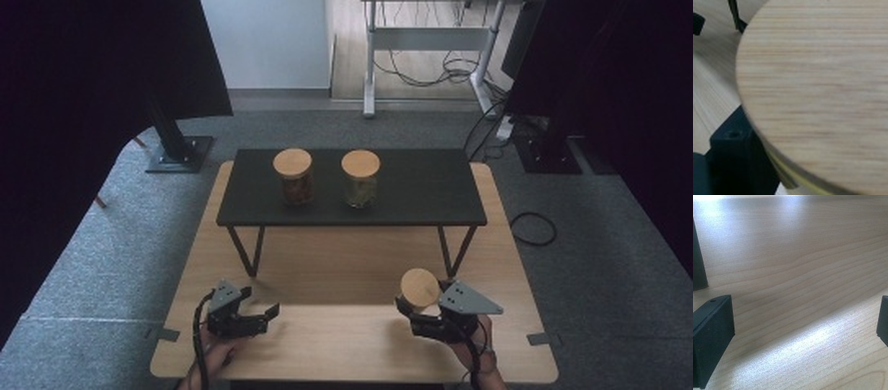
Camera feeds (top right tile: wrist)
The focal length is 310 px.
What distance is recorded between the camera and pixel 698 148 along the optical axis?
284 millimetres

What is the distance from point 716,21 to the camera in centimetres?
47.1

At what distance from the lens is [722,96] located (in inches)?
13.21

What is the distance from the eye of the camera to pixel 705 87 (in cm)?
35.0

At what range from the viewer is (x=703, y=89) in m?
0.349
